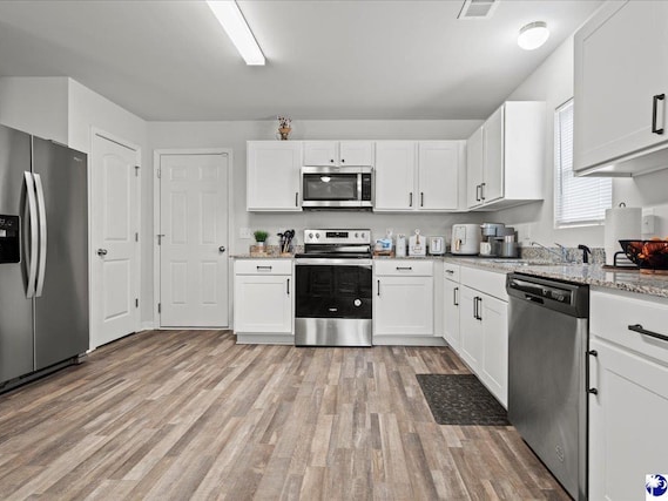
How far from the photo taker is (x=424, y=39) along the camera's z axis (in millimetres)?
2706

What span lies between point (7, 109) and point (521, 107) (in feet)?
14.7

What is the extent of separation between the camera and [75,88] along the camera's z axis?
3.65 m

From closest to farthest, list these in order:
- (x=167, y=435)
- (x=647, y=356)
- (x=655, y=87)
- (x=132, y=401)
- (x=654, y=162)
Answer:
1. (x=647, y=356)
2. (x=655, y=87)
3. (x=654, y=162)
4. (x=167, y=435)
5. (x=132, y=401)

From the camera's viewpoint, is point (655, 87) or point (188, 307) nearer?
point (655, 87)

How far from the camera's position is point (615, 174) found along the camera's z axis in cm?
200

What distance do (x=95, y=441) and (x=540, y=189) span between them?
3337mm

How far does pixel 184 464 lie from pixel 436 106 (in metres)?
3.77

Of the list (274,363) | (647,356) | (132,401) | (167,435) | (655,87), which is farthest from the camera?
(274,363)

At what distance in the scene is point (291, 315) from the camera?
156 inches

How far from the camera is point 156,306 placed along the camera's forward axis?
475 cm

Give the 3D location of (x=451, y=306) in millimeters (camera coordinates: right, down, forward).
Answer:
(1071, 513, 3480)

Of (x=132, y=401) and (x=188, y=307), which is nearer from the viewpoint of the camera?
(x=132, y=401)

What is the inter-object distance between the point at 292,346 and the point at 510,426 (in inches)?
90.0

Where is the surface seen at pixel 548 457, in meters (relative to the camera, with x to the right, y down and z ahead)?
(0.93, 0.89, 1.63)

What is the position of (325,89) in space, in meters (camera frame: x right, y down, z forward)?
(-0.07, -1.51, 3.65)

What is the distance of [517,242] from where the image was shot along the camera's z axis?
3.51 meters

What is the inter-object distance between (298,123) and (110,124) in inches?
77.7

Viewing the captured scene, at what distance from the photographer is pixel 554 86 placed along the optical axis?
9.25 feet

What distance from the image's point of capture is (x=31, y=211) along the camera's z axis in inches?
110

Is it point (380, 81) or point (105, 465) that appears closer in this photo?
point (105, 465)

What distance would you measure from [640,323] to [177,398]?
8.38 ft

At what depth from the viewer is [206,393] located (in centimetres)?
267
